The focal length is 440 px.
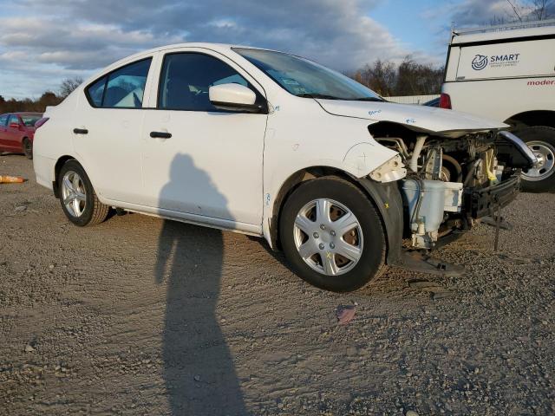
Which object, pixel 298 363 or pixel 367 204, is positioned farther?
pixel 367 204

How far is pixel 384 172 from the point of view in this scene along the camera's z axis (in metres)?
2.93

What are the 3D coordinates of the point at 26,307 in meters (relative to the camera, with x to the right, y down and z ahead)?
(-1.80, 0.71, 3.16)

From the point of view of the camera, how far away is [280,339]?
2.63 meters

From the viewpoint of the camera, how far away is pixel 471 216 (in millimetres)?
3133

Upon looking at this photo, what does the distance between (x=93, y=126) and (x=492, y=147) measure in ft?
12.7

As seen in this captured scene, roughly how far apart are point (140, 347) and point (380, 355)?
1.38 metres

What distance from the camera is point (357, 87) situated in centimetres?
428

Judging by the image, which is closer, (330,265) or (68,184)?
(330,265)

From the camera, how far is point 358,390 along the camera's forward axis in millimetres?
2148

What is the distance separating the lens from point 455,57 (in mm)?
6922

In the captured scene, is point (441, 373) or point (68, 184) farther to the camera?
point (68, 184)

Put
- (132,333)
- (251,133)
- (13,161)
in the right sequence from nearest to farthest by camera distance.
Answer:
(132,333) → (251,133) → (13,161)

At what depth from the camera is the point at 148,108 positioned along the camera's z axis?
4.07 metres

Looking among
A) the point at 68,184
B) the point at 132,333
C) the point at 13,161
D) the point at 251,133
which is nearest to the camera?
the point at 132,333

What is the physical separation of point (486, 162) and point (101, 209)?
13.0 feet

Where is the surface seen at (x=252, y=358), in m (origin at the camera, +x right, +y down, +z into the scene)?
(-0.14, 0.84, 2.45)

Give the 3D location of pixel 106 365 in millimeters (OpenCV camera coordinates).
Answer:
(-943, 867, 2420)

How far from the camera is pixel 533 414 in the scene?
6.40 ft

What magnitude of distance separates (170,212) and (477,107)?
5.12 meters

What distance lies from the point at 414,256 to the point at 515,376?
1101mm

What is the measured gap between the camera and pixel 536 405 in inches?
79.0

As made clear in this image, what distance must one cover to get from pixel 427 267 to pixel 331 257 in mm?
660
